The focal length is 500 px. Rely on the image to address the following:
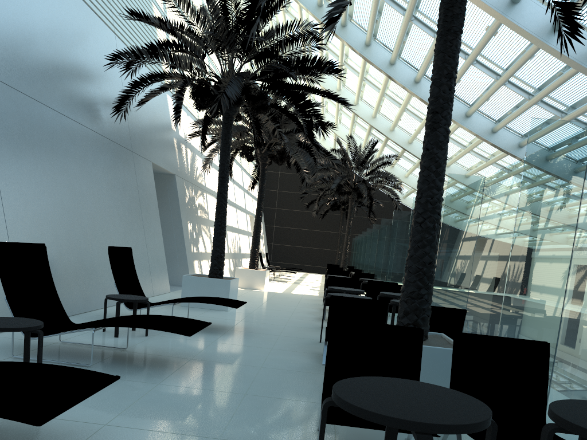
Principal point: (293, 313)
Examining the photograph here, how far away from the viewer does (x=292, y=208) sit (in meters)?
34.8

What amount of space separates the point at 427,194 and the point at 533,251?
1.09 metres

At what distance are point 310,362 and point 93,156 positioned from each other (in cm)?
607

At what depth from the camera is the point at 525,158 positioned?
4.19m

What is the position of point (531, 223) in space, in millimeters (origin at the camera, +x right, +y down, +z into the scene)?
(2010, -755, 4228)

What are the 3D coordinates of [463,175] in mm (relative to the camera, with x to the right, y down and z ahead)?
(2360, -1908, 6939)

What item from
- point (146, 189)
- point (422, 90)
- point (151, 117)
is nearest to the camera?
point (146, 189)

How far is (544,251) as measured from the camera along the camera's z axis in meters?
4.25

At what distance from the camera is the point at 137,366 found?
5.23 m

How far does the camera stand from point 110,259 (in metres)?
7.54

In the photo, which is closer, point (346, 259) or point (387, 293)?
point (387, 293)

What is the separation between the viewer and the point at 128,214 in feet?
34.8

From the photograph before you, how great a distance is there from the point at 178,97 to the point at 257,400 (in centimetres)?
639

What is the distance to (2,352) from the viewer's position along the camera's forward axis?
5.25 meters

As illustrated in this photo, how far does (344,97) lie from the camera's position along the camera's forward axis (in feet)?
70.9

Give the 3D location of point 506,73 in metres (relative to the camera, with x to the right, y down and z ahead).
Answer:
(5.15, -5.81, 12.09)

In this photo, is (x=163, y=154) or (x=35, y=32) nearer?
(x=35, y=32)

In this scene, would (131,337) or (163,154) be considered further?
(163,154)

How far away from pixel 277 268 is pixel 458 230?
1127 inches

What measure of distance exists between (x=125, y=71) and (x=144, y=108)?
85.3 inches

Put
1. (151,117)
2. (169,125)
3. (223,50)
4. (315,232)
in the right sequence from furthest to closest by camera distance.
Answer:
(315,232), (169,125), (151,117), (223,50)

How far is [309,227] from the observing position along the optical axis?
114ft

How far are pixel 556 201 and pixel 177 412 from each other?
3.58m
